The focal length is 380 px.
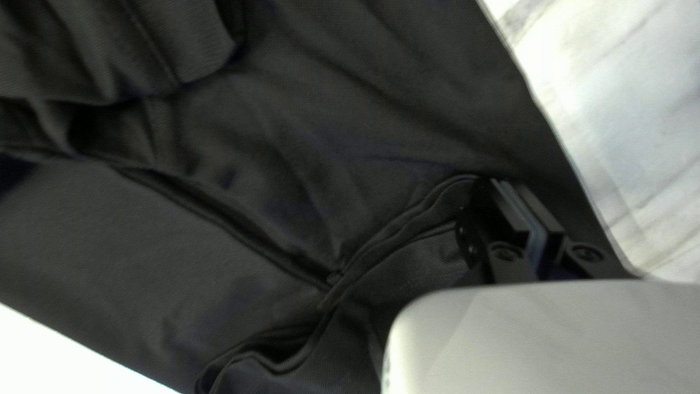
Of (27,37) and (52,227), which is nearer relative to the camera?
(27,37)

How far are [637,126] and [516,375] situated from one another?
167 mm

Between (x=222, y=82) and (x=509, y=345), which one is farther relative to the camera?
(x=222, y=82)

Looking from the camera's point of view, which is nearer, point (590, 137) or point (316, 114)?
point (316, 114)

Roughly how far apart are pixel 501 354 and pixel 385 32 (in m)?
0.117

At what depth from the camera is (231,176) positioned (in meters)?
0.158

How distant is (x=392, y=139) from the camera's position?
0.160m

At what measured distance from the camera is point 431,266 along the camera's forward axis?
0.633 ft

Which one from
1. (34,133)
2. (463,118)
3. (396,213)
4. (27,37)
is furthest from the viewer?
(396,213)

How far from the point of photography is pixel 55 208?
0.163 meters

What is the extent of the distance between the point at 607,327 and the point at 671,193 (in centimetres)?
17.8

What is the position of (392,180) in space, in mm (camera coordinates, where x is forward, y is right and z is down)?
(174, 24, -8)

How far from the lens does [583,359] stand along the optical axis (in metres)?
0.065

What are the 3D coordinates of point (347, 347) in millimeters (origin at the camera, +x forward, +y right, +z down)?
(209, 5, 81)

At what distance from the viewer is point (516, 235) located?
117mm

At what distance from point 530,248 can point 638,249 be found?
14.4 centimetres

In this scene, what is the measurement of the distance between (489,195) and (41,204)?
0.180m

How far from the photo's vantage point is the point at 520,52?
0.153 meters

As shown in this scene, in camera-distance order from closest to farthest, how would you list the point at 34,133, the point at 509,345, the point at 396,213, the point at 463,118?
1. the point at 509,345
2. the point at 34,133
3. the point at 463,118
4. the point at 396,213

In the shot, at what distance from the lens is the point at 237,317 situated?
20.5 centimetres

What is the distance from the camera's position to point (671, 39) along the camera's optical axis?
0.157 meters

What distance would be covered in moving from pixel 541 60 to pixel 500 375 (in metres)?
0.137

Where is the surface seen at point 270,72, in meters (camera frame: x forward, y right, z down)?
(0.143, -0.025, -0.047)
